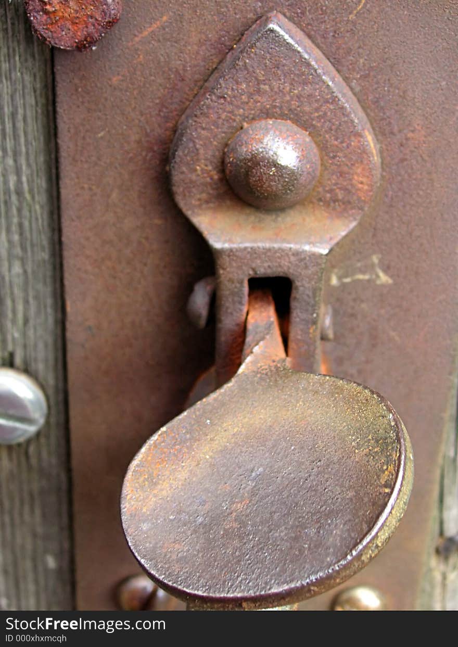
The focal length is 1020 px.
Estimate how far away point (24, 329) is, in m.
0.227
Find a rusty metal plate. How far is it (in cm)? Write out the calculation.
Position in the image: (266, 483)
Edges: (142, 566), (388, 403)
Size in pixels = √((388 − 142)² + (566 − 403)²) = 295 px
Physical size ≈ 5.0 cm
Distance = focal length × physical size ÷ size in pixels = 1020 × 5.0 ÷ 295 = 17.3 cm
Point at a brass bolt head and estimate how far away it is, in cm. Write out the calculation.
Position in the image: (359, 599)
Edges: (333, 601), (385, 599)
Size in pixels = √((385 − 333)² + (601 − 599)²) = 52 px
Physical size ≈ 1.2 cm
Distance = focal length × physical size ÷ size in pixels = 1020 × 1.2 ÷ 52 = 23.5 cm
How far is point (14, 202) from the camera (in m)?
0.215
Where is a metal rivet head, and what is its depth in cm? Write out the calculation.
Position in the image: (271, 164)
Edges: (224, 162), (319, 165)
Size in pixels = √((319 − 224)² + (165 − 162)²) = 95 px
Physical size ≈ 1.8 cm
Distance = focal length × physical size ÷ size in pixels = 1020 × 1.8 ÷ 95 = 19.3 cm
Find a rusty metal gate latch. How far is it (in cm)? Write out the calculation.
Position in the image: (271, 407)
Edges: (262, 606), (280, 17)
Size in pixels = √((280 − 262)² + (606 − 17)²) = 589 px
Physical size ≈ 10.7 cm
Distance = focal length × physical size ÷ size in pixels = 1020 × 10.7 ÷ 589 = 18.5 cm
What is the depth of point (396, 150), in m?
0.202
